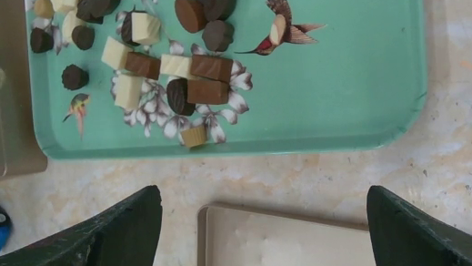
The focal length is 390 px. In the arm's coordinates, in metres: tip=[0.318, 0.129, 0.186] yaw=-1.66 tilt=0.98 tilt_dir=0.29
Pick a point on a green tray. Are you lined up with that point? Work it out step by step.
Green tray: at (329, 95)
Going straight down, the gripper lands at: (378, 168)
Error right in the image ≈ -0.036 m
Error up in the image ≈ 0.057 m
Image right, in the arm's axes = (cos(yaw), sin(yaw)) = (cos(-1.66), sin(-1.66)) = (-0.089, -0.996)
Image up, in the arm's axes = (-sin(yaw), cos(yaw)) = (0.996, -0.089)
Move = error right · image right + error up · image up = -0.036 · (-0.089, -0.996) + 0.057 · (0.996, -0.089) = (0.060, 0.031) m
Target = tip + move = (0.318, 0.129) + (0.060, 0.031) = (0.378, 0.160) m
Length of the move = √(0.060² + 0.031²) = 0.068 m
Lined up (within 0.02 m)? 0.068 ≥ 0.02, so no
